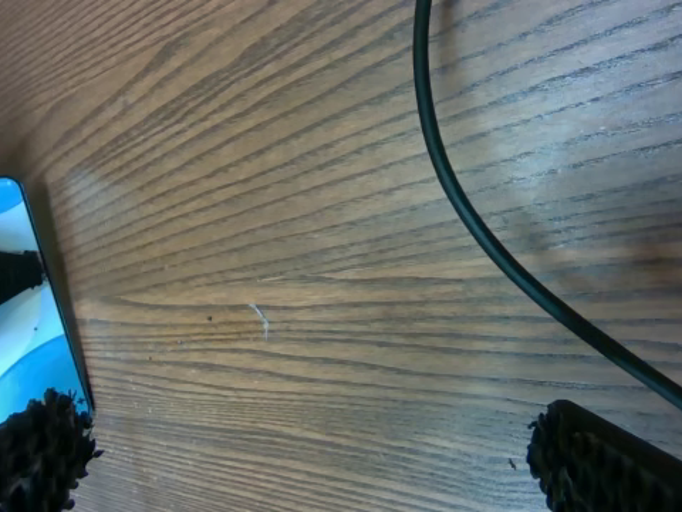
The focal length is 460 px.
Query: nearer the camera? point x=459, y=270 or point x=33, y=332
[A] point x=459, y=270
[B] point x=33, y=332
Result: [A] point x=459, y=270
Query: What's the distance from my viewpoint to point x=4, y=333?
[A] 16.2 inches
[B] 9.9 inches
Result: [B] 9.9 inches
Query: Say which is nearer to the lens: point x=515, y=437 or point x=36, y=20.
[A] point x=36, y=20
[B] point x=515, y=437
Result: [B] point x=515, y=437
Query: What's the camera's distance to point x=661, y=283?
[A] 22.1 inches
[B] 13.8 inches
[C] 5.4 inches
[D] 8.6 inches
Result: [C] 5.4 inches
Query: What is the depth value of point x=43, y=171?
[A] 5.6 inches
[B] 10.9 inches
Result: [B] 10.9 inches
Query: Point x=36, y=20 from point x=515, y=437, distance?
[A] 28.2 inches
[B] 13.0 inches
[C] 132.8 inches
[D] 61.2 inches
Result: [B] 13.0 inches
